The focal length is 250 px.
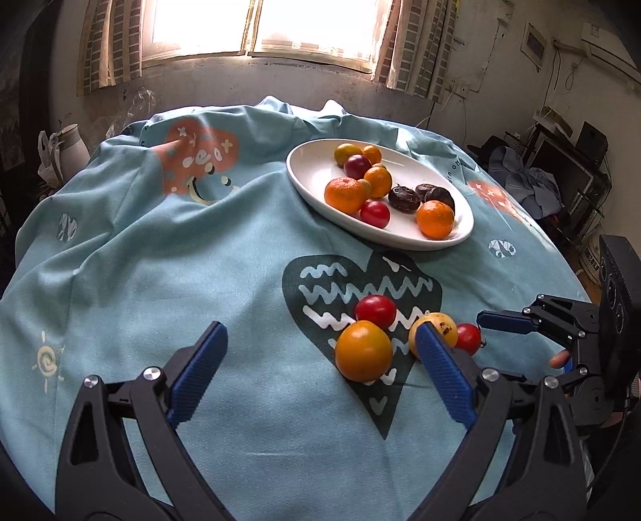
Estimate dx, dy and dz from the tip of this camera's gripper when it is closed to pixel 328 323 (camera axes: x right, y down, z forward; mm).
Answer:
(6, 17, 49)

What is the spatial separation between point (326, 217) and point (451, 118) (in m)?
1.27

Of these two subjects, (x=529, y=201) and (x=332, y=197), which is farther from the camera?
(x=529, y=201)

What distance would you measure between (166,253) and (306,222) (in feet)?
0.44

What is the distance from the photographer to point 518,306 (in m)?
0.22

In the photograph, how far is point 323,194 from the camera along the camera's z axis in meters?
0.29

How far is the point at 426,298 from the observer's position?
20.3 centimetres

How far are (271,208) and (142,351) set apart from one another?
7.46 inches

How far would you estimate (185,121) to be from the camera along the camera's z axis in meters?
0.26

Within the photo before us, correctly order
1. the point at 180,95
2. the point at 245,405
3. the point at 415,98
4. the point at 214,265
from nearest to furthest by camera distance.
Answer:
1. the point at 245,405
2. the point at 214,265
3. the point at 180,95
4. the point at 415,98

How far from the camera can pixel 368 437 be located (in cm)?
12.2

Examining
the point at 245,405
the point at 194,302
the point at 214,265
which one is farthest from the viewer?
the point at 214,265

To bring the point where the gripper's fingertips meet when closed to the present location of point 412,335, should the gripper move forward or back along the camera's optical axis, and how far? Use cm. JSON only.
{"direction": "forward", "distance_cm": 3.5}

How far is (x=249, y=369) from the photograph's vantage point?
0.14 metres

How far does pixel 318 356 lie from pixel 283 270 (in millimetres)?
76

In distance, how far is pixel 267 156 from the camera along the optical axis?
34.0 centimetres

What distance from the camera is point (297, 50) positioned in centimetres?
74.1

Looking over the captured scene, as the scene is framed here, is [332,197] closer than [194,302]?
No

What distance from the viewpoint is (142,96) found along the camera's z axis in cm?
64.1

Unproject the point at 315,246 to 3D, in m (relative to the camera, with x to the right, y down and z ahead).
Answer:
(-0.005, -0.007, 0.228)

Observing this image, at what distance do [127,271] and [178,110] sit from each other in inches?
21.51

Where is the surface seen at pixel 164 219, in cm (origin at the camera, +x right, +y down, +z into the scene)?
(-13.9, -3.1, 18.7)

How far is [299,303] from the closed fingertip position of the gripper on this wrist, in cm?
5.5

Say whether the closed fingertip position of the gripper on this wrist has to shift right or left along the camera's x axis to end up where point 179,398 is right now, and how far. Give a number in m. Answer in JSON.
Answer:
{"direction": "left", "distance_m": 0.047}

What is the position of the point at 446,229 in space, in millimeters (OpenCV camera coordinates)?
(140, -28, 248)

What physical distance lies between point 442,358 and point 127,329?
0.20 meters

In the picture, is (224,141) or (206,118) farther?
(224,141)
